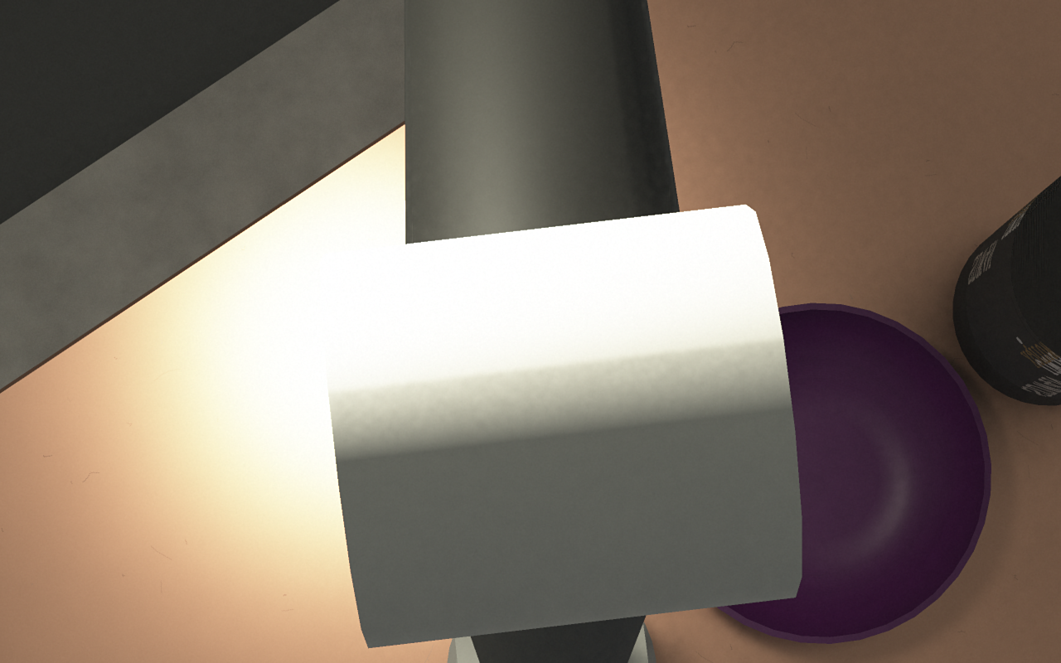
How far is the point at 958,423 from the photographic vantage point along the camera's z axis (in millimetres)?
1261

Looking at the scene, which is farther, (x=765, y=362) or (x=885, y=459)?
(x=885, y=459)

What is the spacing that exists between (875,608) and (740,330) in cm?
80.3

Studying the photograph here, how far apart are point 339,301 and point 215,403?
0.816 meters

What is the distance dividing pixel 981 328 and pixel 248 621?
35.9 centimetres

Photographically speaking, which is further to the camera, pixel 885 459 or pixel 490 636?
pixel 885 459

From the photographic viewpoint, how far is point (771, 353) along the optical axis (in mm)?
470

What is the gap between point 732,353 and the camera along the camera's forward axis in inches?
18.49

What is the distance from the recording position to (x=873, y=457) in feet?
4.202

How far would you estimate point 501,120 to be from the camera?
0.540 m

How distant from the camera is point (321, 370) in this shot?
1289mm

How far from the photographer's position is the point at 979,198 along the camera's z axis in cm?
129.8

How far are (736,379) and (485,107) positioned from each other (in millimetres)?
104

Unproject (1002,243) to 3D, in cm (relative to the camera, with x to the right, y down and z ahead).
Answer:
(20.0, -3.7, 117.3)

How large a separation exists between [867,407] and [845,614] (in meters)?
0.098

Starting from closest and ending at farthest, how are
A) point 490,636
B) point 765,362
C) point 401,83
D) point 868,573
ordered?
1. point 765,362
2. point 490,636
3. point 868,573
4. point 401,83

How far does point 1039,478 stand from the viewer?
1.284 m

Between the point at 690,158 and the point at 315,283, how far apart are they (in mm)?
185

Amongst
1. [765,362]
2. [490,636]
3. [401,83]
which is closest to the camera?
[765,362]

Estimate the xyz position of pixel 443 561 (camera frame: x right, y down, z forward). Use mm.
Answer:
(-15, 39, 473)

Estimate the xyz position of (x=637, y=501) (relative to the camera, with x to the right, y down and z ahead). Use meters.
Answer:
(0.018, 0.029, 0.471)

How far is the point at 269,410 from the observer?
1286 millimetres
